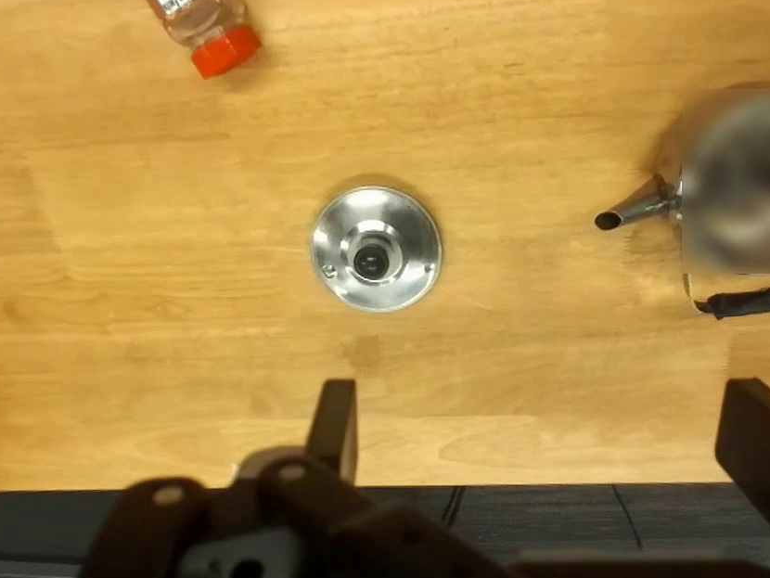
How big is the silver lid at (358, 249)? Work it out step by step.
Real span ≈ 9.5 cm
Endpoints: (311, 249), (442, 249)
Span in the image = 442 - 311 = 131 px
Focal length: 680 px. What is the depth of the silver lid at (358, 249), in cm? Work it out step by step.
Depth = focal length * real span / span in the image = 680 * 9.5 / 131 = 49.3 cm
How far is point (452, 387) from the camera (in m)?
0.55
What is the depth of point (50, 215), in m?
0.51
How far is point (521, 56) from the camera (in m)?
0.44
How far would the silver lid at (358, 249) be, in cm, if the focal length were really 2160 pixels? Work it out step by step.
Depth = focal length * real span / span in the image = 2160 * 9.5 / 131 = 156.6 cm
